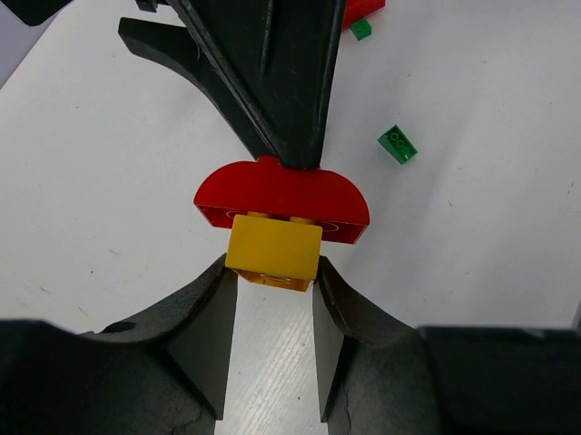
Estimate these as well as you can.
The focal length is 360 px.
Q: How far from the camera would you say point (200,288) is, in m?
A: About 0.103 m
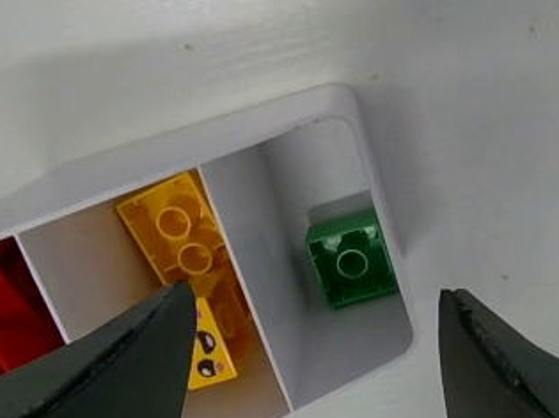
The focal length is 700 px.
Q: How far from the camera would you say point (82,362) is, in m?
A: About 0.102 m
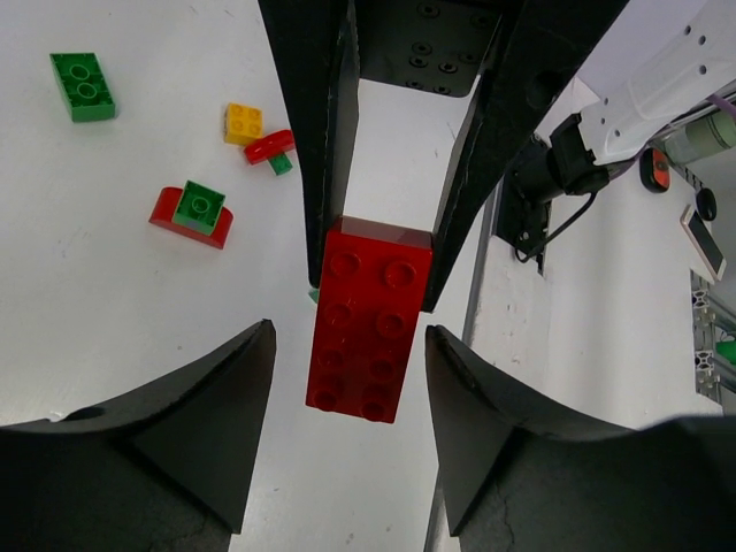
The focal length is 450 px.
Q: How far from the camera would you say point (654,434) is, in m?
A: About 0.037 m
